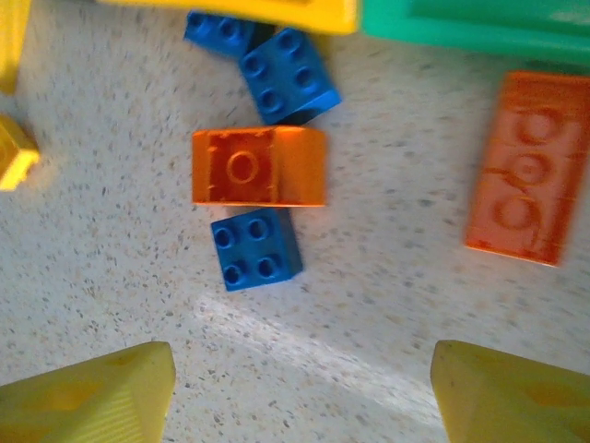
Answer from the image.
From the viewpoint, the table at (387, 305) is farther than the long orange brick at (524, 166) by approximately 1.1 in.
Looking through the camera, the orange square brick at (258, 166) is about 5.8 in away.
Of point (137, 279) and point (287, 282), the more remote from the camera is point (137, 279).
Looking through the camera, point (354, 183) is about 6.2 in away.
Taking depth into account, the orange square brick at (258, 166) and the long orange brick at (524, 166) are 3.9 in apart.
